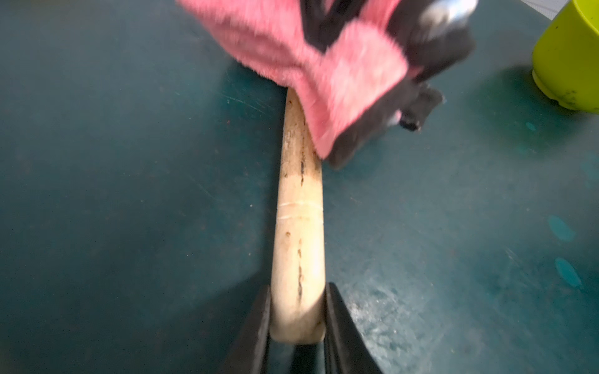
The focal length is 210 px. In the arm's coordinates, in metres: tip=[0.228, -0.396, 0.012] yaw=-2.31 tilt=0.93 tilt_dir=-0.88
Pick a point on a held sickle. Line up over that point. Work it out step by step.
Held sickle: at (300, 227)
Going straight down, the gripper lands at: (296, 300)
Offset right in the image ≈ -0.002 m
Offset up in the image ≈ 0.027 m
Image right, in the arm's axes = (cos(yaw), sin(yaw)) = (cos(-2.31), sin(-2.31)) = (-0.674, -0.739)
Image up, in the arm's axes = (-sin(yaw), cos(yaw)) = (0.739, -0.674)
Move = offset right × image right + offset up × image up = -0.002 × (-0.674, -0.739) + 0.027 × (0.739, -0.674) = (0.021, -0.017) m
Target = tip + move = (0.228, -0.396) + (0.021, -0.017) = (0.249, -0.413) m
Distance to move = √(0.021² + (-0.017)²) = 0.027 m
Lined up before moving (within 0.02 m)? 0.027 ≥ 0.02, so no
